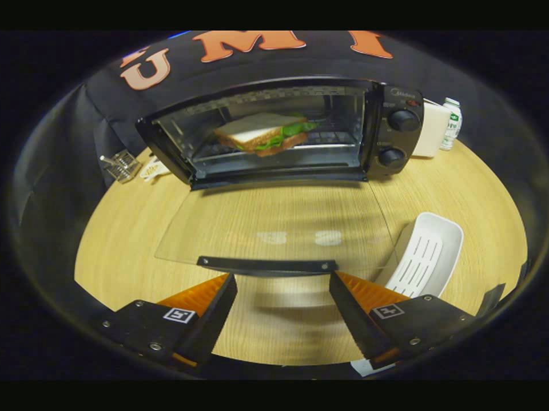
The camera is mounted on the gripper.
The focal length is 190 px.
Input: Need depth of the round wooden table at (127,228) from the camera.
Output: 32.1 cm
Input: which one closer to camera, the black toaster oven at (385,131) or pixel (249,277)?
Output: the black toaster oven at (385,131)
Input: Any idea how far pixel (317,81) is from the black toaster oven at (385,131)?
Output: 9.4 cm
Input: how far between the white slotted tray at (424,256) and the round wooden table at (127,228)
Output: 53.1 cm
